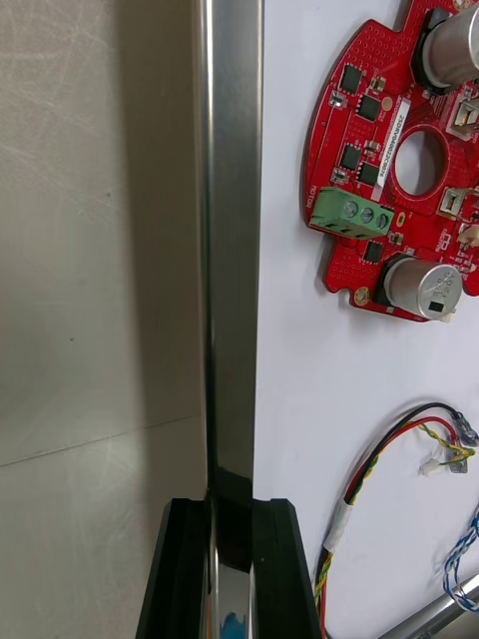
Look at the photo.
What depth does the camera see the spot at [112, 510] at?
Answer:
Roughly 12.1 centimetres
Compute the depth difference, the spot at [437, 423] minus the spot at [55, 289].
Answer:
Roughly 9.1 centimetres
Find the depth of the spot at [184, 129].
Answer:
Roughly 9.6 centimetres
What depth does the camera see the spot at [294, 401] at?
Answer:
Roughly 14.1 centimetres
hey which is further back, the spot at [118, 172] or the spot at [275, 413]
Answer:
The spot at [275, 413]
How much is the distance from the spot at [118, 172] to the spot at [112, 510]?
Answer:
Roughly 9.9 centimetres
